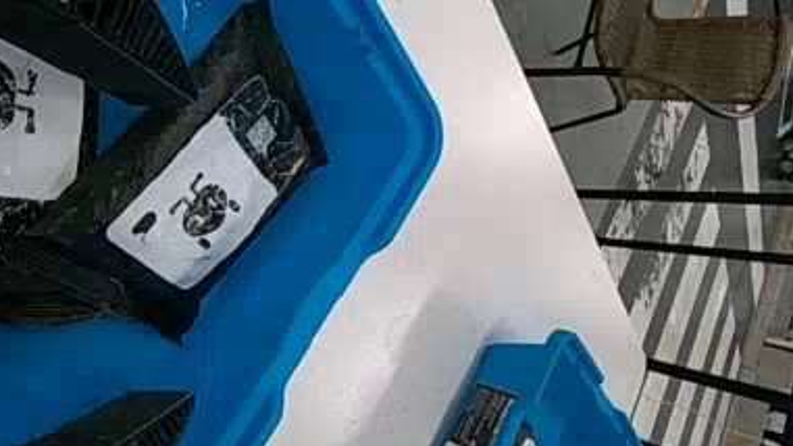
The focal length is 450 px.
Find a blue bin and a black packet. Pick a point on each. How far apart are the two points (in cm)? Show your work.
Blue bin: pixel (61, 369), depth ≈ 19.4 cm
Black packet: pixel (75, 276), depth ≈ 17.1 cm
Gap in the image plane ≈ 4.7 cm
Depth gap = 19.4 - 17.1 = 2.3 cm
Total distance = √(gap in the image plane² + depth gap²) = √(4.7² + 2.3²) = 5.2 cm
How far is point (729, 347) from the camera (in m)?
5.038
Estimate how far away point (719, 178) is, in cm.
403.0
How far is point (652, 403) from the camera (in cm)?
345.4
